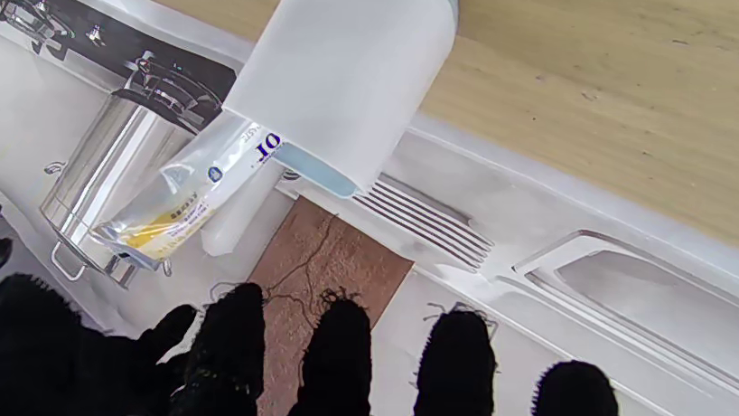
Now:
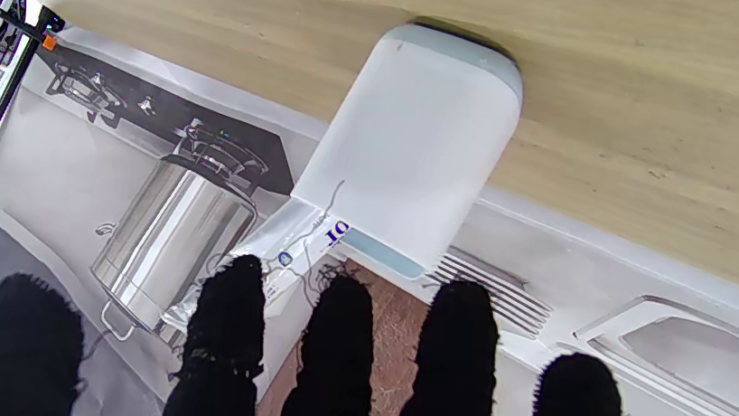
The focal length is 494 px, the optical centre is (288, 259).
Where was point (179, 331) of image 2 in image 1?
[131, 272]
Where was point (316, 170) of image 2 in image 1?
[247, 82]
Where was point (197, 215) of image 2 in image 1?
[149, 152]
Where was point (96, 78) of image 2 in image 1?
[40, 4]
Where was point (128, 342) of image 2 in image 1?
[79, 282]
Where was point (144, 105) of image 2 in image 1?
[93, 35]
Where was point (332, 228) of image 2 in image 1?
[263, 141]
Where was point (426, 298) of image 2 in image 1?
[376, 235]
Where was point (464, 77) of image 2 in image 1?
out of view
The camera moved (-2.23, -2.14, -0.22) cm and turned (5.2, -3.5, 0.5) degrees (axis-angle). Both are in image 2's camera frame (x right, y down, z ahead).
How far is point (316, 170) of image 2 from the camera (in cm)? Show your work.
Match in image 1: (247, 82)
Lens distortion: small
With the camera's turn undone = (247, 82) rotated by (-5.2, 3.5, -0.5) degrees = (277, 132)
Parallax in x = 277 - 316 = -39 px
Pixels from centre = 277 - 288 = -11 px
Depth = (focal length * move right - pixels from centre * move ahead) / parallax = (494 * (-2.23) - (-11) * (-0.22)) / (-39) = (-1101.62 - 2.42) / (-39) = -1104.04 / (-39) = 28.3 cm
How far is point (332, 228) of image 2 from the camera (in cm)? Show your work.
Match in image 1: (263, 141)
Lens distortion: small
With the camera's turn undone = (263, 141) rotated by (-5.2, 3.5, -0.5) degrees = (293, 188)
Parallax in y = 188 - 228 = -40 px
Pixels from centre = 188 - 259 = -71 px
Depth = (focal length * move down - pixels from centre * move ahead) / parallax = (494 * (-2.14) - (-71) * (-0.22)) / (-40) = (-1057.16 - 15.62) / (-40) = -1072.78 / (-40) = 26.8 cm
